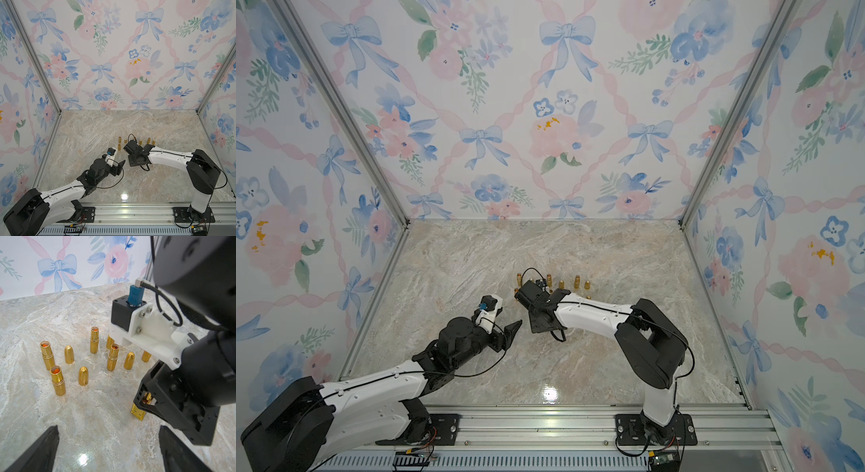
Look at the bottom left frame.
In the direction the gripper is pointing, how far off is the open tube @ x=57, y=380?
~10.7 centimetres

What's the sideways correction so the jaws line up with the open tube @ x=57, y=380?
8.0 centimetres left

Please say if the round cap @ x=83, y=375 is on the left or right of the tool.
Left

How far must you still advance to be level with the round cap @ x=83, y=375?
~13.8 centimetres

